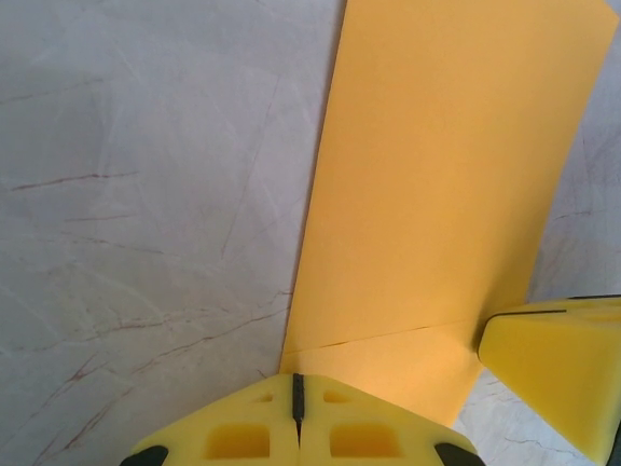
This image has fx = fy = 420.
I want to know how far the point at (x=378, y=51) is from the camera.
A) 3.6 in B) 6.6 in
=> A
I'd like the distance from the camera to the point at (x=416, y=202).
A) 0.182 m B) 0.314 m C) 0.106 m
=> C
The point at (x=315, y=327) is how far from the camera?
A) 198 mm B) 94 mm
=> B
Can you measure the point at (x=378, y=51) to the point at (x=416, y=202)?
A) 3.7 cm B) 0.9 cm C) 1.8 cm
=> A
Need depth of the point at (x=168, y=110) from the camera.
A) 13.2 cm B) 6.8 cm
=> B
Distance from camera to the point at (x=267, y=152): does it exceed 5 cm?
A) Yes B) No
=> A
